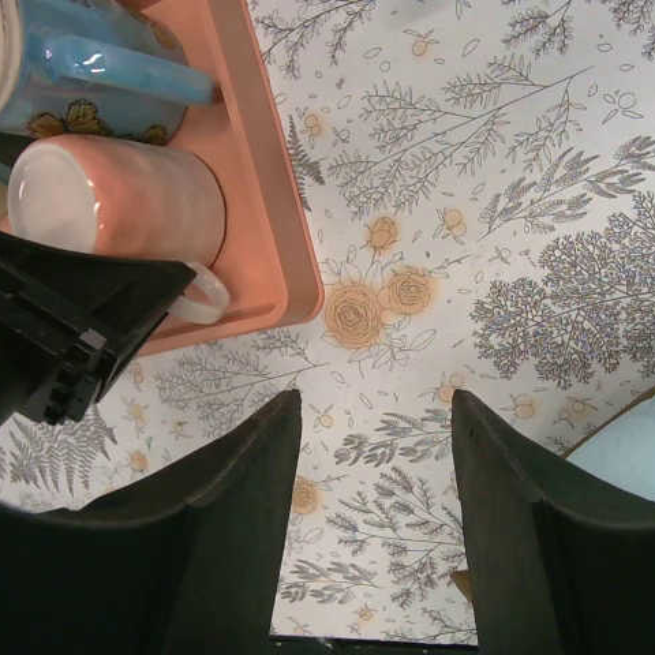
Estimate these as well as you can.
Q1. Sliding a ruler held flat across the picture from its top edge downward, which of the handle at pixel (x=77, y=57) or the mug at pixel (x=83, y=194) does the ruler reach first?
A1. The handle.

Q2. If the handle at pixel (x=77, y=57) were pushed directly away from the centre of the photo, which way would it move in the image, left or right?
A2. Left.

